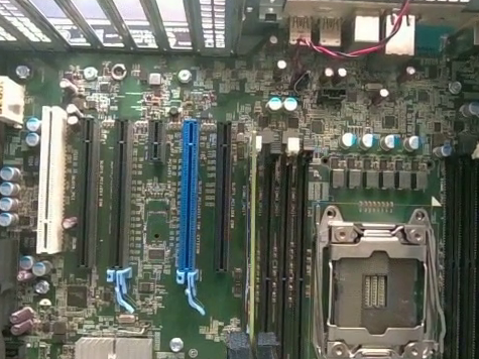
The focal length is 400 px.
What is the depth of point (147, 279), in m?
0.245
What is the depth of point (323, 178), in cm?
24.9
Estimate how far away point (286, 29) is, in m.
0.245
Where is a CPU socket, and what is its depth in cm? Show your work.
Position in the image: (376, 298)
Endpoints: (314, 290), (438, 290)
Span in the image = 438 − 314 = 124 px
Actual span ≈ 7.7 cm
Distance = focal length × actual span ÷ span in the image = 400 × 7.7 ÷ 124 = 24.8 cm
